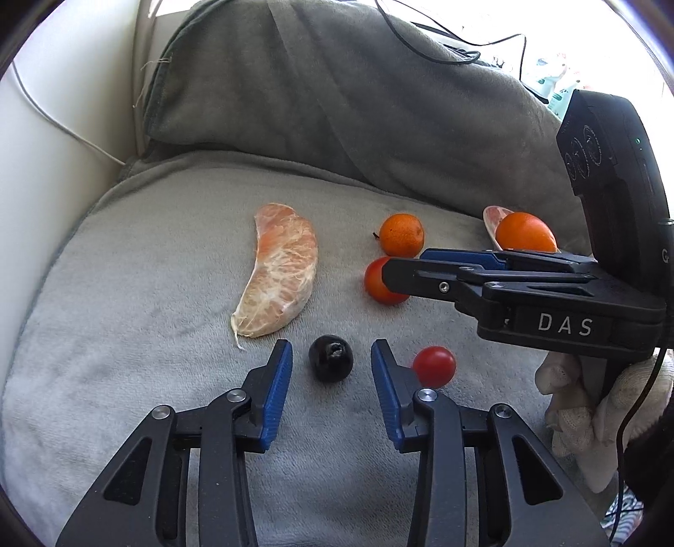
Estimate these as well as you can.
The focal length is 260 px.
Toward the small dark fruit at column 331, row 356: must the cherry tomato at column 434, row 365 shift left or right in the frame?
Left
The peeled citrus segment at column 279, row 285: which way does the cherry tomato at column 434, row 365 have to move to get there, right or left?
Left
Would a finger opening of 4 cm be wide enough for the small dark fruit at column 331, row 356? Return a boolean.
True
